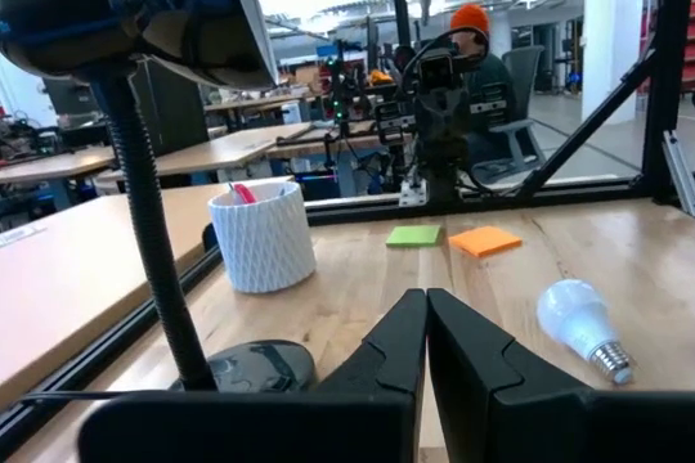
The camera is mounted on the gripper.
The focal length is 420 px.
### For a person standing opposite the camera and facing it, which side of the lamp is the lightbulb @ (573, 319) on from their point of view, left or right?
Left.

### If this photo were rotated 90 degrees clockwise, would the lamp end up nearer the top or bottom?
Top.

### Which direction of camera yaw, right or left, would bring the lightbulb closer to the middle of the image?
Right.

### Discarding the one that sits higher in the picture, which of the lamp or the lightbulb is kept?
The lightbulb.

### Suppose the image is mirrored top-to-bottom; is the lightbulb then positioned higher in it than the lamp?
Yes.

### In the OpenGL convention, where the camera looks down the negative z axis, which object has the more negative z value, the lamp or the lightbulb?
The lightbulb.

